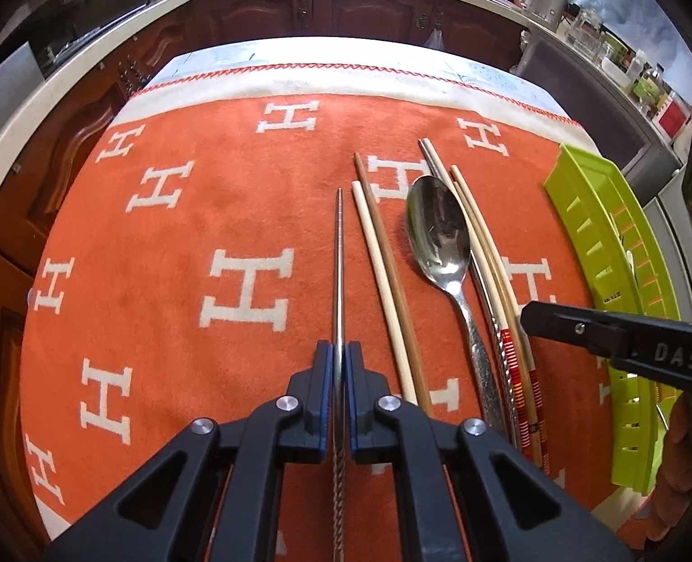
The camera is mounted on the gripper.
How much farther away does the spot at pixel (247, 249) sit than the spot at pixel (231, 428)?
3.1 inches

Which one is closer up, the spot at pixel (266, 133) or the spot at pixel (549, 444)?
the spot at pixel (549, 444)

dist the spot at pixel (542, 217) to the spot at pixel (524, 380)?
5.2 inches

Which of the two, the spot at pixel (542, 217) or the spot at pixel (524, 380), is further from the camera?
the spot at pixel (542, 217)

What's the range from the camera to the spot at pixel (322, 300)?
5.5 inches

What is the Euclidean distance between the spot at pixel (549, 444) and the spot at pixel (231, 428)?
6.9 inches

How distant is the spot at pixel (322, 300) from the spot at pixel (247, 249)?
2.0 inches

